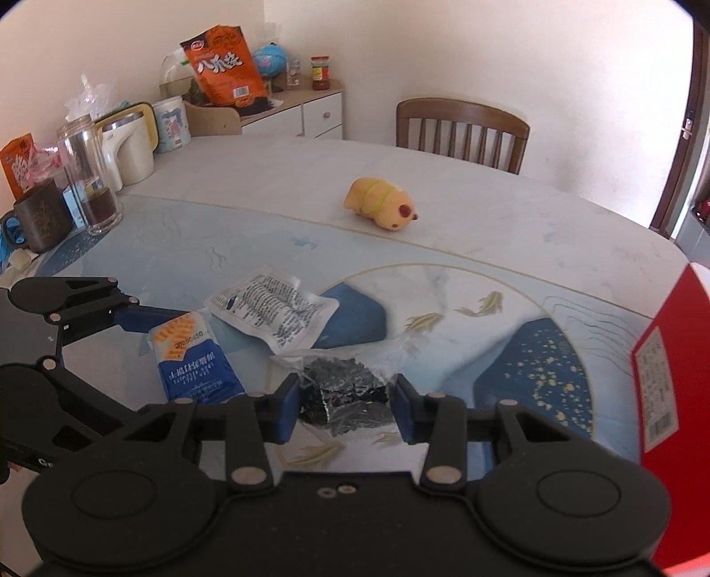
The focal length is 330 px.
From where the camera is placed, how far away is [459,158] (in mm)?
1045

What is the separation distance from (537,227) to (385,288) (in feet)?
0.798

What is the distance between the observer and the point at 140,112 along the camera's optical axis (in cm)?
45.9

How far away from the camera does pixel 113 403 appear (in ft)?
0.364

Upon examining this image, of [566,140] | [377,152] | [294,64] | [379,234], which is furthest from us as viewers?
[294,64]

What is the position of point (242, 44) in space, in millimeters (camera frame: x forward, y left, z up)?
(539, 233, 574)

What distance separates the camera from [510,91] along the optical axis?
841 mm

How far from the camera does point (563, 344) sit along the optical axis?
23.5 centimetres

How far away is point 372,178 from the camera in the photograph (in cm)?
33.9

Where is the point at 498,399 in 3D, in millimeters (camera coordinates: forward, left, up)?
(204, -104, -66)

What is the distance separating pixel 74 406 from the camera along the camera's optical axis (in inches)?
3.90

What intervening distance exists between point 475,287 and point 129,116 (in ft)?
2.075

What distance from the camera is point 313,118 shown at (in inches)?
37.60

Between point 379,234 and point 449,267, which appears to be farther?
point 379,234

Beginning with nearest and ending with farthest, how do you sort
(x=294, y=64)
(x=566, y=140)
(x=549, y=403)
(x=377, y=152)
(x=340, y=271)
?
(x=549, y=403), (x=340, y=271), (x=377, y=152), (x=566, y=140), (x=294, y=64)

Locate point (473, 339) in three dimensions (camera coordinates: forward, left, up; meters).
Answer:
(0.243, -0.098, -0.029)

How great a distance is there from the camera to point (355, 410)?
0.424 feet

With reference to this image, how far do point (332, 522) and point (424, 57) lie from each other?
4.068 ft

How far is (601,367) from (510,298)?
108 mm

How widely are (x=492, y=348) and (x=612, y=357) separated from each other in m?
0.125

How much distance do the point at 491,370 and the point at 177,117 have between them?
2.618ft

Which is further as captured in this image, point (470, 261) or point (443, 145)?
point (443, 145)

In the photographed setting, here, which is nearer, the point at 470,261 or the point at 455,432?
the point at 455,432
